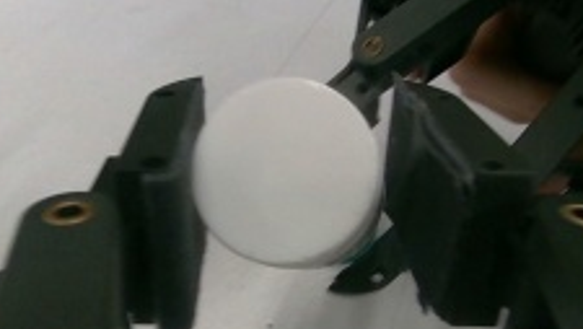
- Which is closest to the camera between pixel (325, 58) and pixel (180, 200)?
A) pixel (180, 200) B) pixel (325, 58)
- A) pixel (180, 200)
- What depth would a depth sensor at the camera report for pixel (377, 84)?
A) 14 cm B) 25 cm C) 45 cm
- A) 14 cm
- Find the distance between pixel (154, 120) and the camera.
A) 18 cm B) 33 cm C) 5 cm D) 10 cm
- D) 10 cm
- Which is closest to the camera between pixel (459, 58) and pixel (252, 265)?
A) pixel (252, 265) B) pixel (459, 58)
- B) pixel (459, 58)
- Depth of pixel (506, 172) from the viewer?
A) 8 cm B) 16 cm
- A) 8 cm
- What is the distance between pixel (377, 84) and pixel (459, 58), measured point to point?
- 4 cm.
